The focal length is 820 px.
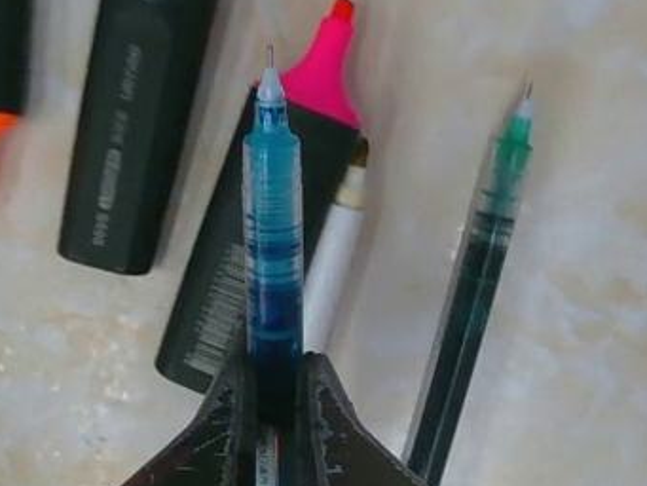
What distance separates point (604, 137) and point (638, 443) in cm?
7.7

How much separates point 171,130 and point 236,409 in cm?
9.9

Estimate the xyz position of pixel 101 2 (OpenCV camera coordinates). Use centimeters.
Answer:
(-5.2, -5.6, 19.0)

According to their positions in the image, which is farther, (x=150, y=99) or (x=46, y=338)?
(x=46, y=338)

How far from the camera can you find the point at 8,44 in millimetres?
192

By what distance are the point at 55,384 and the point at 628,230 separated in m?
0.151

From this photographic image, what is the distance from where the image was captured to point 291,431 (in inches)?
4.30

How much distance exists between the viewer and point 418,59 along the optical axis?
20.0 centimetres

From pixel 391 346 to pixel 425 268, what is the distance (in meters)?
0.022

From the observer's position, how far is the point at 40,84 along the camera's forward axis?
0.672 feet

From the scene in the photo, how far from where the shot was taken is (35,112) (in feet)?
0.675

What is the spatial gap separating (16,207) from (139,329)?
44mm

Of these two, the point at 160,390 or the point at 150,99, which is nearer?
the point at 150,99

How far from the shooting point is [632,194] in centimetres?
20.2

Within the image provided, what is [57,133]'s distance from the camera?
0.676 ft

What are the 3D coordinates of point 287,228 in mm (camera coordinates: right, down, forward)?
(-6, -2, 133)

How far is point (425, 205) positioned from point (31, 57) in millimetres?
105

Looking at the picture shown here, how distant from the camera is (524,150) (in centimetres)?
19.5

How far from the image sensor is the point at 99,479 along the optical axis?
0.215 metres

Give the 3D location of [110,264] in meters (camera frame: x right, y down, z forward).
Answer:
(-0.051, 0.005, 0.197)
